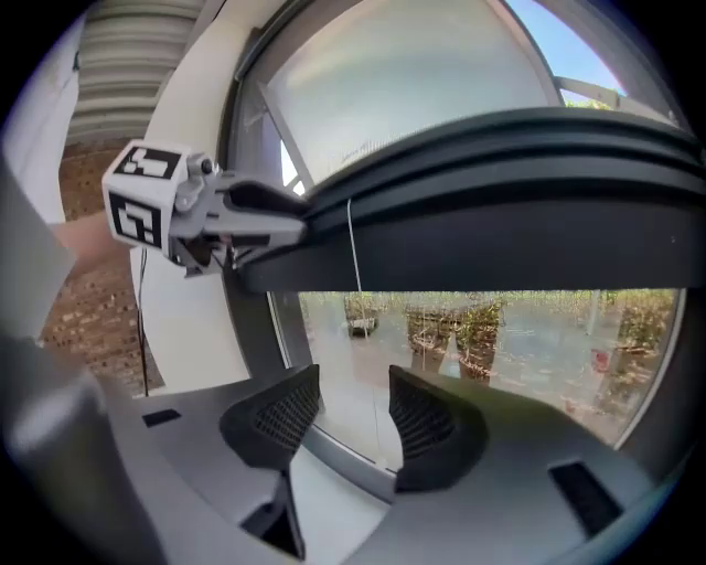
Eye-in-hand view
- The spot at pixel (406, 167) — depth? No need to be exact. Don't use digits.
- Four inches.
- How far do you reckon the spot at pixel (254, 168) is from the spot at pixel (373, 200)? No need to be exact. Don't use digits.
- Twenty-one inches.
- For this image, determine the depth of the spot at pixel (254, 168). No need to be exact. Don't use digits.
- Sixteen inches.
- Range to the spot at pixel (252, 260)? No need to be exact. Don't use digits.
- Twelve inches.
